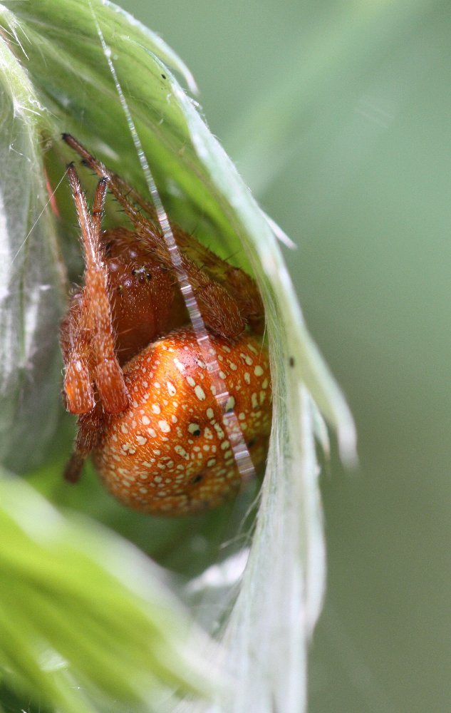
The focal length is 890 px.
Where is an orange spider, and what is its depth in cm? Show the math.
Pixel: (160, 362)
Edge pixels: (72, 137), (194, 510)
Apparent span = √((194 - 72)² + (510 - 137)²) = 392 px
Physical span ≈ 1.6 cm
Depth = focal length · physical span / apparent span = 890 · 1.6 / 392 = 3.6 cm
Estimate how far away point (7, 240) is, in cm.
3.1
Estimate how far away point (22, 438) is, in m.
0.035
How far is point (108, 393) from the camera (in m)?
0.036
